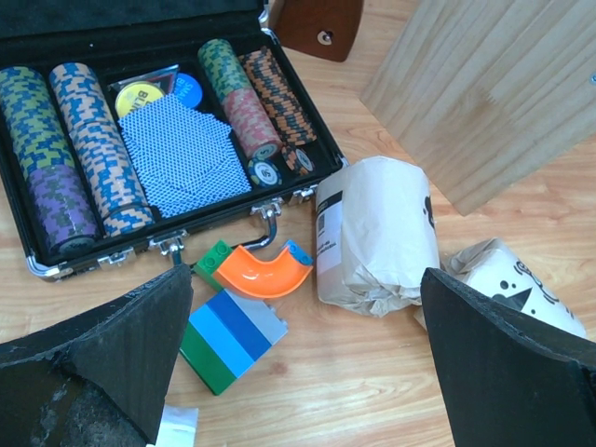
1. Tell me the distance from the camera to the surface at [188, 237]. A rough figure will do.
The surface at [188, 237] sits about 39 centimeters away.
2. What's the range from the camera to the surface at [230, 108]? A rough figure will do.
41 centimeters or so.
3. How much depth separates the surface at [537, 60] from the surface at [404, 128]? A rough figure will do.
15 centimeters more distance.
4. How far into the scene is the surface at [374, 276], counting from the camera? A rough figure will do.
31 centimeters, roughly.
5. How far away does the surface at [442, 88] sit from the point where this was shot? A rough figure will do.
Maybe 42 centimeters.
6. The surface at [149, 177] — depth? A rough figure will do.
About 37 centimeters.
